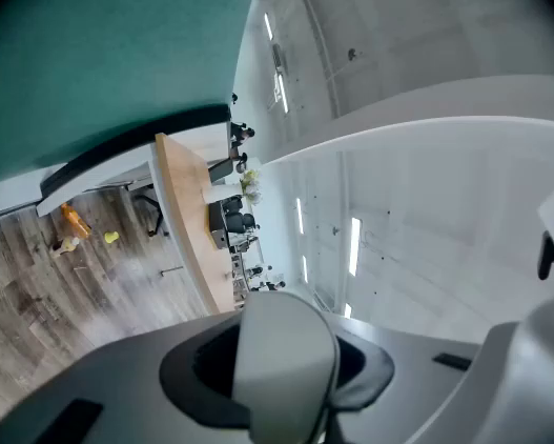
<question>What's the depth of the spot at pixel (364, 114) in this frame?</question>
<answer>The camera is 118.2 cm from the spot at pixel (364, 114).</answer>
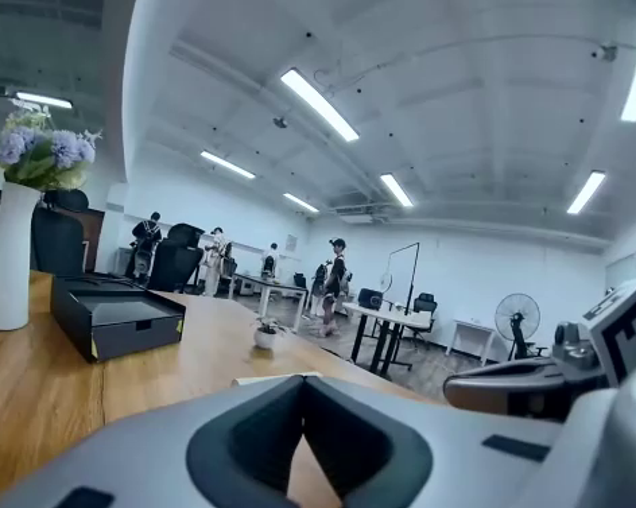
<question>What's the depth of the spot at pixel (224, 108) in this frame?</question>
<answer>The camera is 298.3 cm from the spot at pixel (224, 108).</answer>
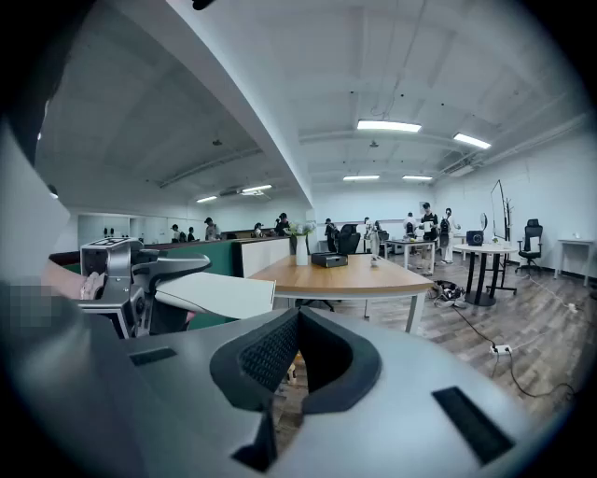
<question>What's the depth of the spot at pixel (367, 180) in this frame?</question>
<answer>The camera is 515.3 cm from the spot at pixel (367, 180).</answer>
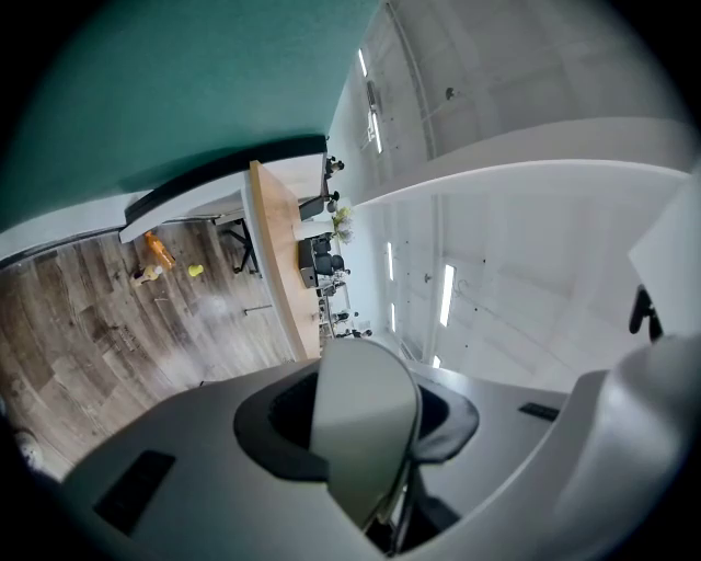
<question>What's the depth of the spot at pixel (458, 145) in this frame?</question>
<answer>The camera is 213.1 cm from the spot at pixel (458, 145).</answer>
